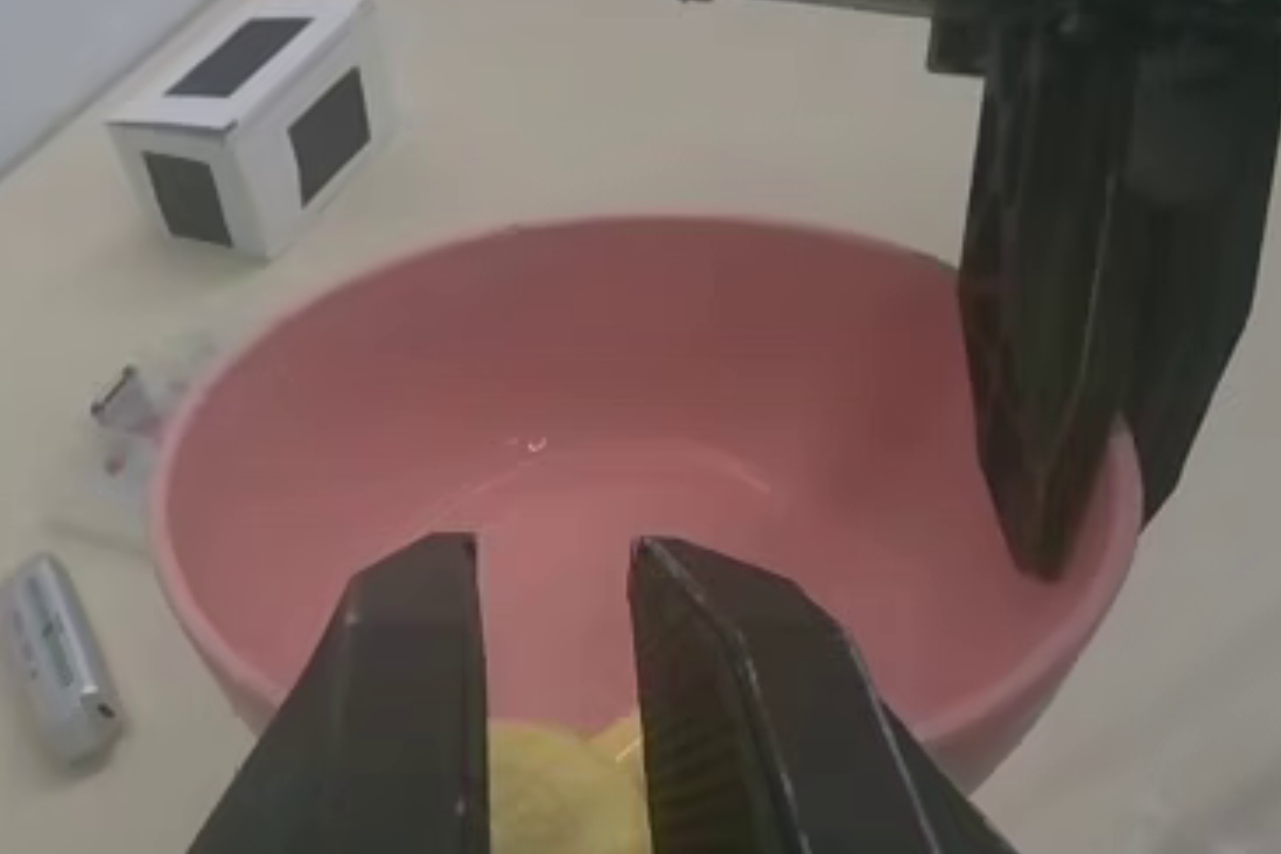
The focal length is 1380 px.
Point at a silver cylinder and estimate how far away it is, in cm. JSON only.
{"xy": [61, 656], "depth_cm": 38.3}
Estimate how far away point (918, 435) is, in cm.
22.7
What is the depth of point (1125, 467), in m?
0.184
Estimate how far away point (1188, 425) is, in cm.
18.9
